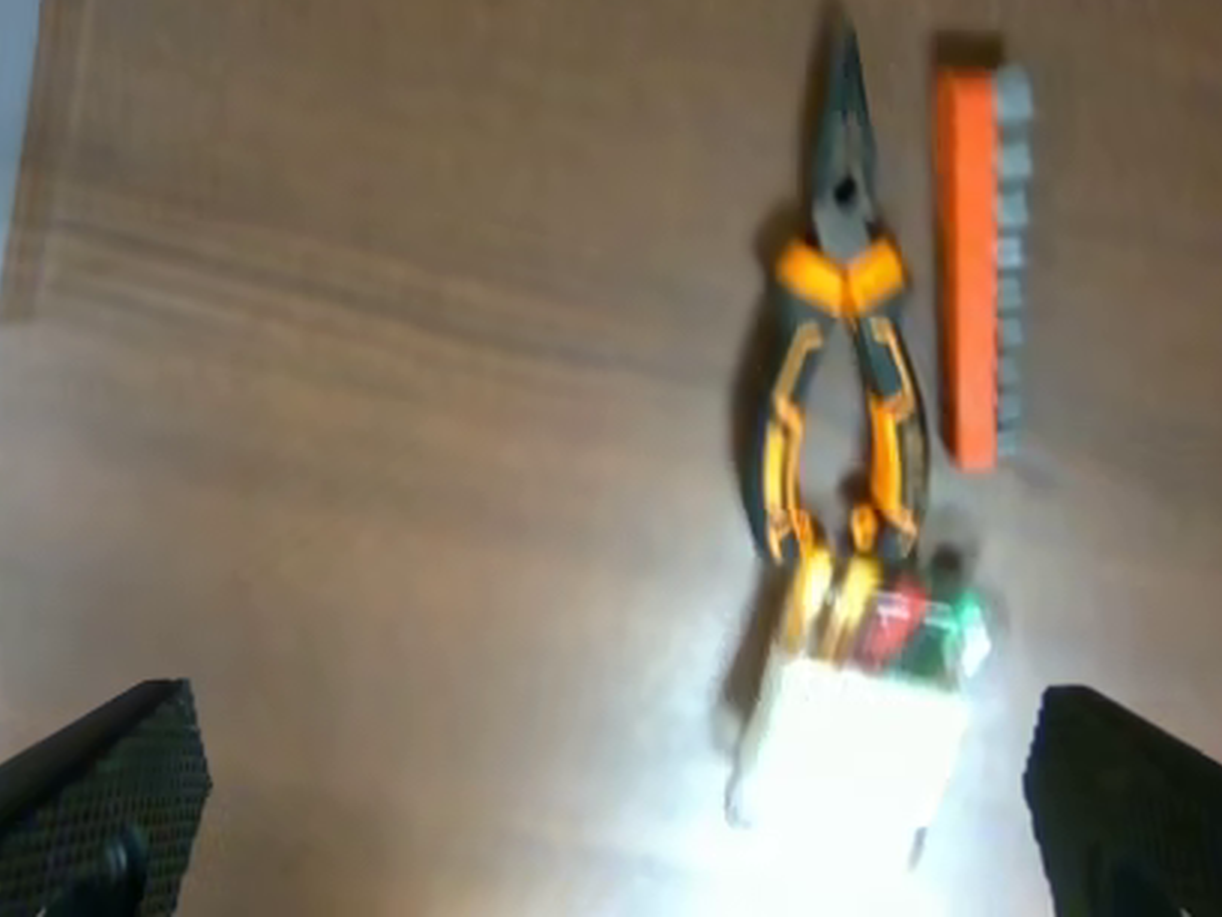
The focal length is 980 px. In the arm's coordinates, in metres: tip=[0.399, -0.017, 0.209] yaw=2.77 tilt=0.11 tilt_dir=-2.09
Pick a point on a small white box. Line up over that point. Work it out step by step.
Small white box: at (858, 738)
Where the gripper would land: (598, 264)
Offset right in the image ≈ 0.088 m
Offset up in the image ≈ -0.157 m
Image right, in the arm's axes = (cos(yaw), sin(yaw)) = (cos(2.77), sin(2.77)) = (-0.932, 0.363)
Image up, in the arm's axes = (-sin(yaw), cos(yaw)) = (-0.363, -0.932)
Move = offset right × image right + offset up × image up = 0.088 × (-0.932, 0.363) + (-0.157) × (-0.363, -0.932) = (-0.025, 0.178) m
New position = tip + move = (0.399, -0.017) + (-0.025, 0.178) = (0.374, 0.161) m
Distance to move = √((-0.025)² + 0.178²) = 0.180 m
Lined up already (within 0.02 m)? 0.180 ≥ 0.02, so no
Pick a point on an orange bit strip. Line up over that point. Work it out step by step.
Orange bit strip: at (977, 259)
Where the gripper would land: (598, 264)
Offset right in the image ≈ 0.110 m
Offset up in the image ≈ 0.006 m
Image right, in the arm's axes = (cos(yaw), sin(yaw)) = (cos(2.77), sin(2.77)) = (-0.932, 0.363)
Image up, in the arm's axes = (-sin(yaw), cos(yaw)) = (-0.363, -0.932)
Move = offset right × image right + offset up × image up = 0.110 × (-0.932, 0.363) + 0.006 × (-0.363, -0.932) = (-0.105, 0.034) m
New position = tip + move = (0.399, -0.017) + (-0.105, 0.034) = (0.294, 0.017) m
Distance to move = √((-0.105)² + 0.034²) = 0.110 m
Lined up already (within 0.02 m)? 0.110 ≥ 0.02, so no
